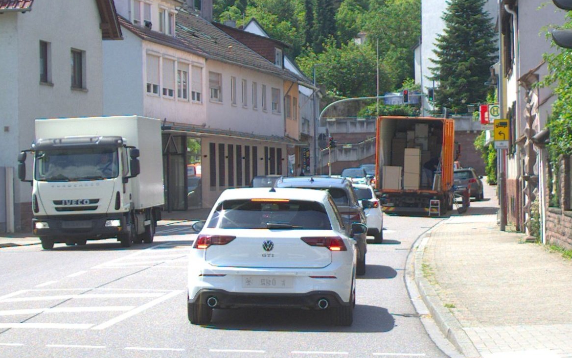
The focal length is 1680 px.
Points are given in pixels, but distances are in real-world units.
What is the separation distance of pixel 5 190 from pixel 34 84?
396cm

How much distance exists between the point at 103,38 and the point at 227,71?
64.3 feet

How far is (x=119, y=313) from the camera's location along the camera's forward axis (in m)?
18.5

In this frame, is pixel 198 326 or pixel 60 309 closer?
pixel 198 326

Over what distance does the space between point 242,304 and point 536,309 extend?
143 inches

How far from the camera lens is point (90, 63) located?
57.9 meters

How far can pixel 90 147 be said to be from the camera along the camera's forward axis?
127ft

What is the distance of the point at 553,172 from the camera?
38.9 meters

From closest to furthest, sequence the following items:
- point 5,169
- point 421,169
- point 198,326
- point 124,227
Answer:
1. point 198,326
2. point 124,227
3. point 5,169
4. point 421,169

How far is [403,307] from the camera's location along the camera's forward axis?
20.2m

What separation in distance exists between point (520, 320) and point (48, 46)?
3706cm

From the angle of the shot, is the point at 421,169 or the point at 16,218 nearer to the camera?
the point at 16,218

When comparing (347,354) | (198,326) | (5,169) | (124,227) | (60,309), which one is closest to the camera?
(347,354)

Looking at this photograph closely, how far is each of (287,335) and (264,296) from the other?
61cm

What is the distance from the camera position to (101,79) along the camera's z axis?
58.3 m

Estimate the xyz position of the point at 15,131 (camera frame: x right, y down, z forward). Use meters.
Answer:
(-8.30, -1.43, 51.54)

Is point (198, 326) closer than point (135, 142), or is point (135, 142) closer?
point (198, 326)

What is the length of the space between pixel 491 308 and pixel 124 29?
42645 mm

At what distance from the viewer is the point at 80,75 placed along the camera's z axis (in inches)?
2202

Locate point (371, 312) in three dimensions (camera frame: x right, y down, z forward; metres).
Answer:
(1.00, 1.55, 19.62)

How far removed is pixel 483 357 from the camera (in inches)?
577

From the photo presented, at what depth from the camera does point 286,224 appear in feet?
55.9

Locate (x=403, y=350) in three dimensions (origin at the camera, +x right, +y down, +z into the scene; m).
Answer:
(1.06, 1.53, 15.09)
